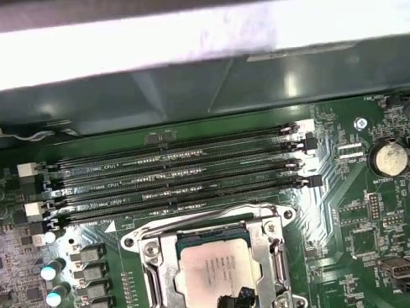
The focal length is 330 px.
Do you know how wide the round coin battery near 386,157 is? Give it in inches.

0.9

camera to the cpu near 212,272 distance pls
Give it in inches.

7.5

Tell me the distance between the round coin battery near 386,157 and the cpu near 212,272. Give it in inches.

4.8

